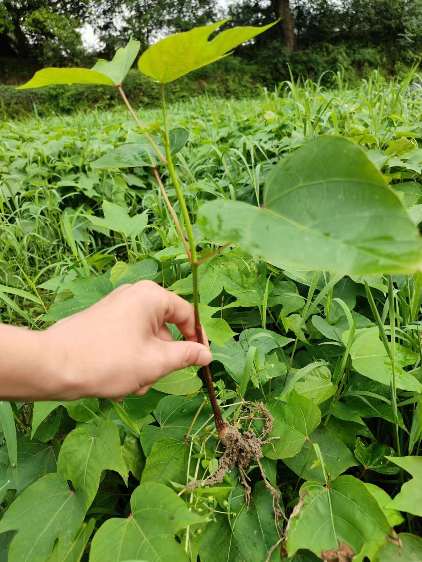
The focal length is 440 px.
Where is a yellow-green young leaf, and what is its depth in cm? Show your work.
Position in the image: (192, 50)
Opposite edges: (139, 68), (275, 21)
Span in the image = sqrt((275 - 139)**2 + (68 - 21)**2) = 144 px
Physical span ~ 9.6 cm
Depth = focal length * physical span / span in the image = 440 * 9.6 / 144 = 29.3 cm
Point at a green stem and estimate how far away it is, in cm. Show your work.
Position in the image: (194, 269)
Opposite edges: (161, 84), (223, 441)
Span in the image = sqrt((223 - 161)**2 + (441 - 84)**2) = 362 px
Physical span ~ 27.5 cm
Depth = focal length * physical span / span in the image = 440 * 27.5 / 362 = 33.4 cm
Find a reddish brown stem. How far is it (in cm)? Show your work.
Position in the image: (209, 382)
Opposite edges: (194, 307), (221, 440)
Span in the image = sqrt((221 - 194)**2 + (440 - 307)**2) = 136 px
Physical span ~ 12.4 cm
Depth = focal length * physical span / span in the image = 440 * 12.4 / 136 = 40.1 cm
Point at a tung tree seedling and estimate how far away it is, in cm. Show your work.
Position in the image: (161, 70)
Opposite edges: (148, 49), (225, 444)
Span in the image = sqrt((225 - 148)**2 + (444 - 49)**2) = 402 px
Physical span ~ 28.6 cm
Depth = focal length * physical span / span in the image = 440 * 28.6 / 402 = 31.3 cm
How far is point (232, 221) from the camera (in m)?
0.27
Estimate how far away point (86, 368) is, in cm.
30.8
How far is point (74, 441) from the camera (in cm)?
44.0
